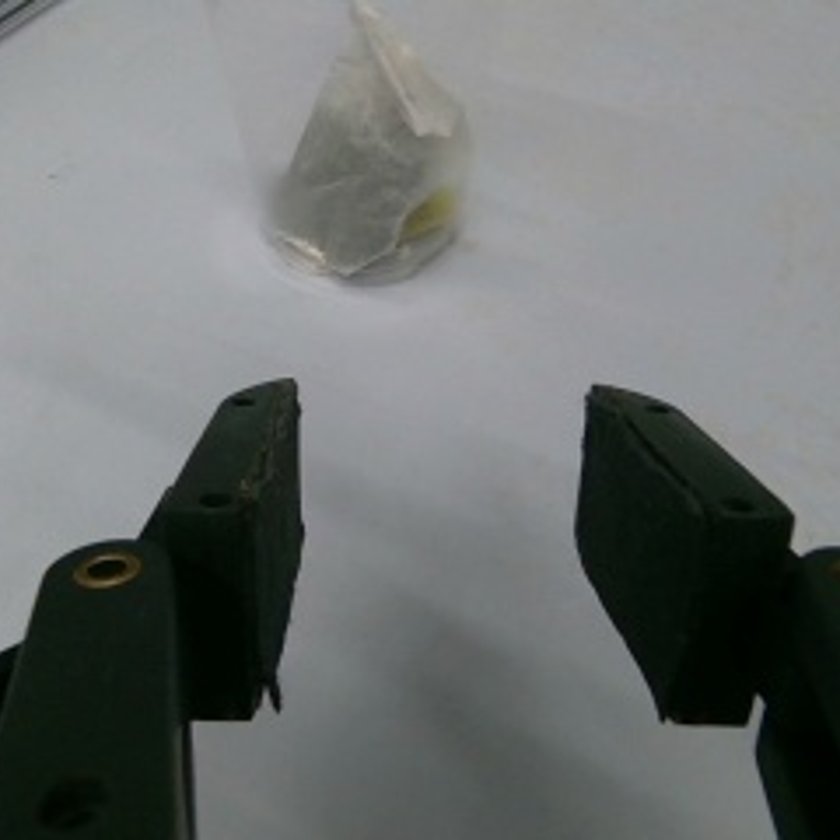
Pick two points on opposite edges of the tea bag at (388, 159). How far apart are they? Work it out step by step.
True size ~ 4.8 cm
Endpoints: (341, 275), (425, 71)
Size in the image = sqrt((425 - 341)**2 + (275 - 71)**2) = 221 px
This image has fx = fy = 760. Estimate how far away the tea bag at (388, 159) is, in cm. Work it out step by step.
Depth = focal length * true size / size in the image = 760 * 4.8 / 221 = 16.5 cm
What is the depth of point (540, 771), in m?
0.118
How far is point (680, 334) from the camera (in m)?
0.169
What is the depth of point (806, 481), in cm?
14.7
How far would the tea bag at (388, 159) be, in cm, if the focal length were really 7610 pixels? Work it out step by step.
Depth = focal length * true size / size in the image = 7610 * 4.8 / 221 = 165.3 cm
